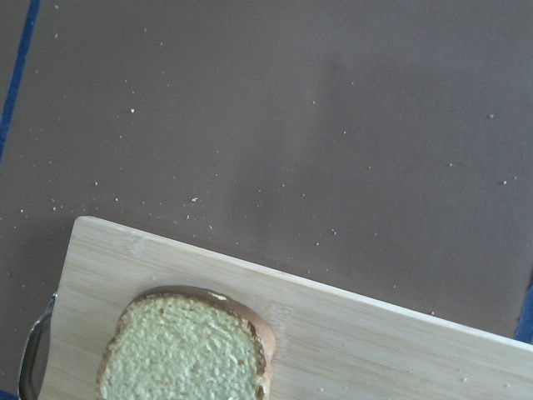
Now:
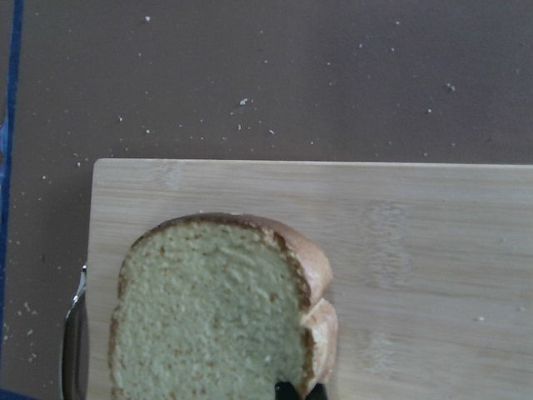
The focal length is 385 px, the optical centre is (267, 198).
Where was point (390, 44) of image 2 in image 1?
[302, 190]
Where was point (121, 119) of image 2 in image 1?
[96, 183]
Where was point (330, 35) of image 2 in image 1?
[264, 170]
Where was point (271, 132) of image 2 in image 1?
[210, 227]
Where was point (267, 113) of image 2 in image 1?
[210, 213]
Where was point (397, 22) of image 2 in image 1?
[310, 177]
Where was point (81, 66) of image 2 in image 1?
[69, 129]
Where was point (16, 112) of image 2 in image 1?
[4, 148]
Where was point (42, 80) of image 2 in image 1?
[33, 129]
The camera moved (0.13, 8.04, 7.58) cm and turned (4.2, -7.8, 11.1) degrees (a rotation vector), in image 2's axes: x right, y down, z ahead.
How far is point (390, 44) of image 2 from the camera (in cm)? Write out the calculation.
Same point in image 1: (302, 190)
Lens distortion: small
Without the rotation = (302, 190) rotated by (-4.2, 7.8, -11.1) degrees = (356, 206)
Parallax in y = 206 - 44 = 162 px
Pixels from centre = 206 - 198 = 8 px
Depth = (focal length * move down - pixels from centre * move ahead) / parallax = (385 * 8.04 - 8 * 7.58) / 162 = (3095.4 - 60.64) / 162 = 3034.76 / 162 = 18.7 cm
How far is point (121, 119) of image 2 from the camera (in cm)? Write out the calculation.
Same point in image 1: (96, 183)
Lens distortion: small
Without the rotation = (96, 183) rotated by (-4.2, 7.8, -11.1) degrees = (158, 238)
Parallax in y = 238 - 119 = 119 px
Pixels from centre = 238 - 198 = 40 px
Depth = (focal length * move down - pixels from centre * move ahead) / parallax = (385 * 8.04 - 40 * 7.58) / 119 = (3095.4 - 303.2) / 119 = 2792.2 / 119 = 23.5 cm
